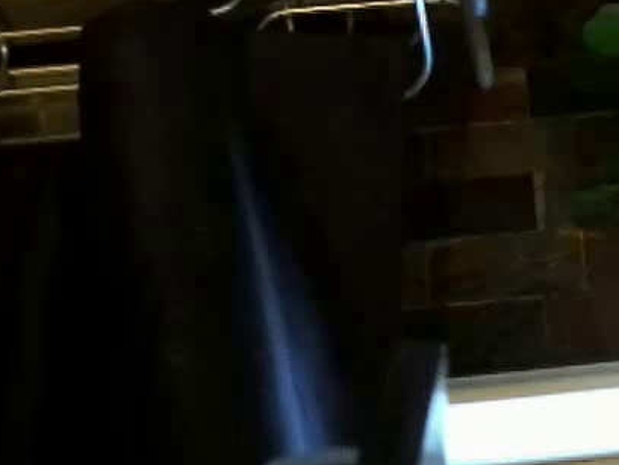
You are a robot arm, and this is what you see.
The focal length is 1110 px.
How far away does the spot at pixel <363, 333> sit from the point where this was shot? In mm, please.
602
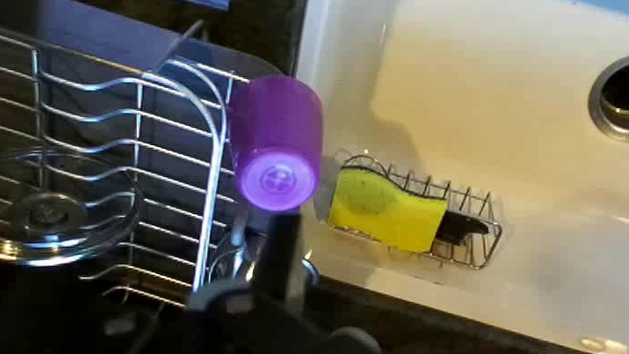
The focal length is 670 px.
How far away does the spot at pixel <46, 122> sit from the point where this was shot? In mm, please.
588
